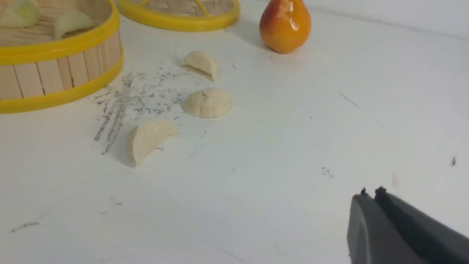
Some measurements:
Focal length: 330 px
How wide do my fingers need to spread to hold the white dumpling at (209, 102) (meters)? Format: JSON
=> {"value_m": 0.032}
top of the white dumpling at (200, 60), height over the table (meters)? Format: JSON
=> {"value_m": 0.025}
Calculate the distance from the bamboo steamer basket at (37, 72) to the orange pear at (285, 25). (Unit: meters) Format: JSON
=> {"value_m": 0.318}
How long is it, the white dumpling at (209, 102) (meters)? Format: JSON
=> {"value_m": 0.054}
